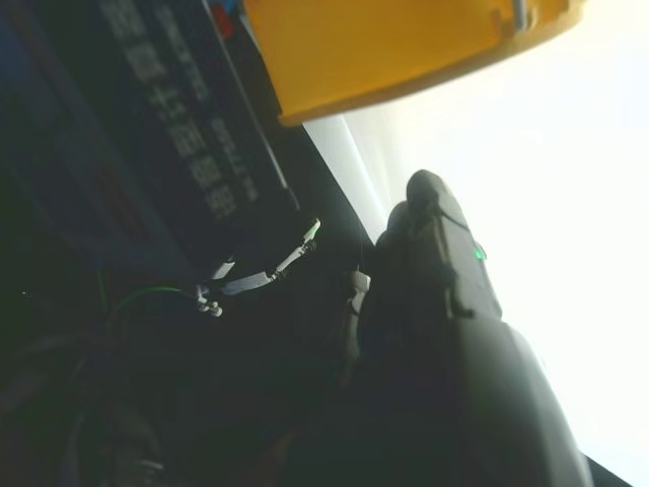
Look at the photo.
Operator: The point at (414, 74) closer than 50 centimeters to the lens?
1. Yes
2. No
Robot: 1
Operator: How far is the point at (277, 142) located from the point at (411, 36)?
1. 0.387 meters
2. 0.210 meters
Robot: 1
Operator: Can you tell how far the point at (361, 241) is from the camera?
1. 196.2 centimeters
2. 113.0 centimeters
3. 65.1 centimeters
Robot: 3
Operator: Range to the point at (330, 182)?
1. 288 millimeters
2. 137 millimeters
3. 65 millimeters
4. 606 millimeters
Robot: 4
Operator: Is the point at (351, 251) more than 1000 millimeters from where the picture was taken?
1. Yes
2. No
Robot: 2
